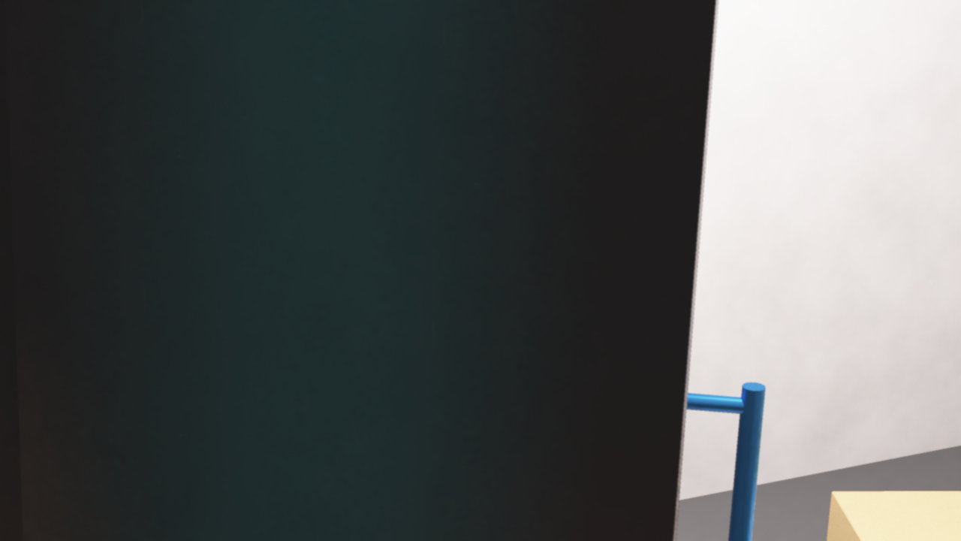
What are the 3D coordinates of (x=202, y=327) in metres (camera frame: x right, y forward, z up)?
(-0.097, 0.722, -0.020)

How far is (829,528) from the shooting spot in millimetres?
1564

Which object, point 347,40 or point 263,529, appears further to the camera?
point 263,529

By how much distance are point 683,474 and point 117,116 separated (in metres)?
1.049

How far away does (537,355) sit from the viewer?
70.2cm

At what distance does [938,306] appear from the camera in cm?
176.2

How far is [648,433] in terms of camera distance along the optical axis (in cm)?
70.3

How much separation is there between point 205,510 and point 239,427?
36 millimetres

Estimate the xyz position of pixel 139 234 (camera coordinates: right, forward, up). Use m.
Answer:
(-0.118, 0.715, 0.012)

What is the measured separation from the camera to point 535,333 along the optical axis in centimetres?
69.9

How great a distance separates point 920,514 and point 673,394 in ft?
2.890

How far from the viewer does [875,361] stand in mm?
1748

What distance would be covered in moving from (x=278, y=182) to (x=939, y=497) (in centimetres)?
97.3

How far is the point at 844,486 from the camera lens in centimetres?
173.2

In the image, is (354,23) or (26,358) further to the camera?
(26,358)

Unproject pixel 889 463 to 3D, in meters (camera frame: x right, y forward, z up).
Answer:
(0.352, 1.782, -0.166)

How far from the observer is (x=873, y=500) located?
1548 mm

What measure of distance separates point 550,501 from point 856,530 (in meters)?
0.825

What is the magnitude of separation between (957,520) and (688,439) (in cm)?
24.5

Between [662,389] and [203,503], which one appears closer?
[662,389]

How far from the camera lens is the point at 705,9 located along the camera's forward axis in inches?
25.78
